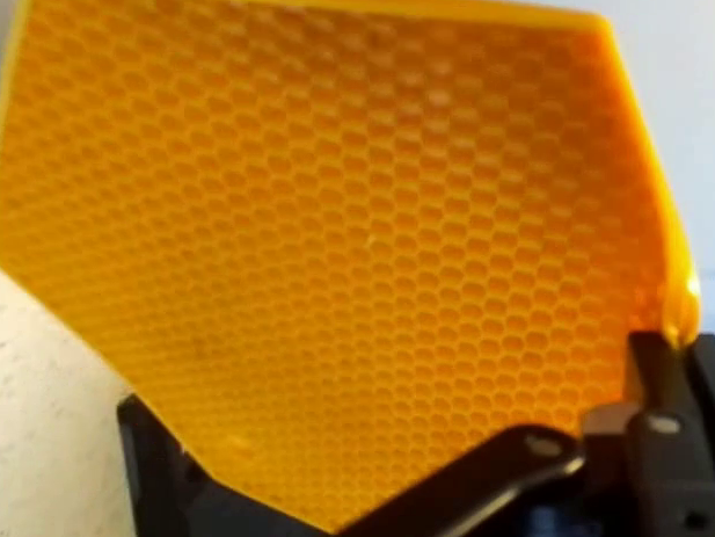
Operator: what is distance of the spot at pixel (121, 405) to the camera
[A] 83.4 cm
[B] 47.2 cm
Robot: B
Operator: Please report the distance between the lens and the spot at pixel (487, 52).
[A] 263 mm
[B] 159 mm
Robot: B
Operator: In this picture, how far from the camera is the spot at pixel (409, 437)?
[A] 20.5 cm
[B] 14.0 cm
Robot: A
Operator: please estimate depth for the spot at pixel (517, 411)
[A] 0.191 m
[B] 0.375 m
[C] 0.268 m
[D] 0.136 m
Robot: A
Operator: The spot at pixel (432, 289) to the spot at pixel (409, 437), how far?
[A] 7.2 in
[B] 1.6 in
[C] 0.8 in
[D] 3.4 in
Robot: B
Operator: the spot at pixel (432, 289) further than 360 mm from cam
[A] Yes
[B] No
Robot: B
